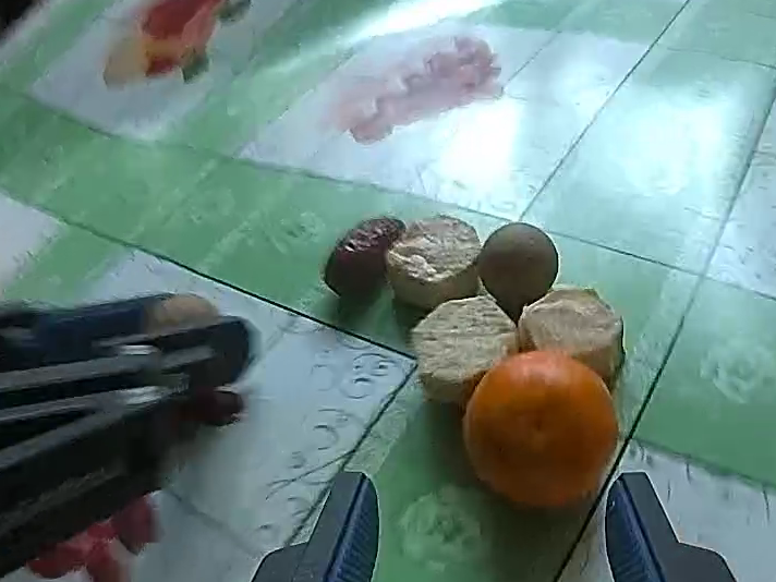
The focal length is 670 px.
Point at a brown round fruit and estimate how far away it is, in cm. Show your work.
Position in the image: (356, 259)
Edge pixels: (344, 299), (376, 217)
Apparent size = sqrt((376 - 344)**2 + (299 - 217)**2) = 88 px
Actual size ~ 2.7 cm
Depth = focal length * actual size / apparent size = 670 * 2.7 / 88 = 20.6 cm
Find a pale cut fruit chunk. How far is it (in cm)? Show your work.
Position in the image: (574, 323)
Edge pixels: (526, 307), (622, 345)
Apparent size = sqrt((622 - 526)**2 + (345 - 307)**2) = 103 px
Actual size ~ 2.6 cm
Depth = focal length * actual size / apparent size = 670 * 2.6 / 103 = 16.9 cm
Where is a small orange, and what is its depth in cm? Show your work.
Position in the image: (538, 422)
Edge pixels: (502, 495), (579, 363)
Apparent size = sqrt((579 - 502)**2 + (495 - 363)**2) = 153 px
Actual size ~ 3.3 cm
Depth = focal length * actual size / apparent size = 670 * 3.3 / 153 = 14.5 cm
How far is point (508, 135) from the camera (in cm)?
25.0
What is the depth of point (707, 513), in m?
0.14
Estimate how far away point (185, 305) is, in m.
0.18
